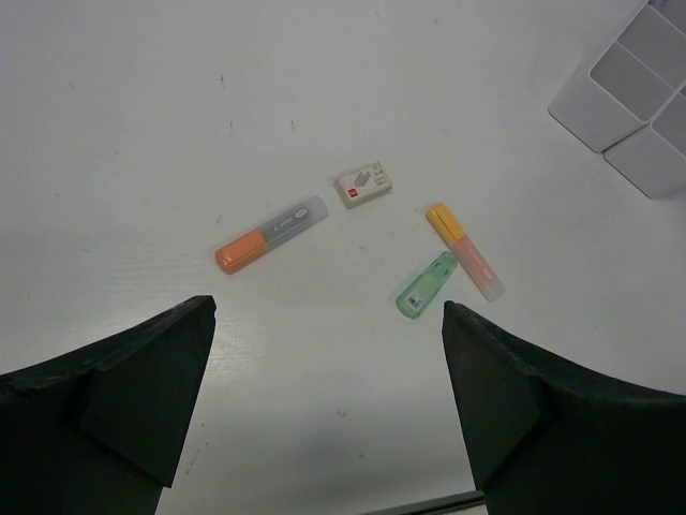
Relative to the camera, the yellow cap sits at a depth of 44 centimeters.
The white eraser is positioned to the gripper's right.
To line up with the green marker at pixel 427,287, the gripper must shift right.
With respect to the fingers, the yellow cap is located on the right.
The axial distance from the jaws to the orange marker at pixel 270,233 is 19 centimeters.
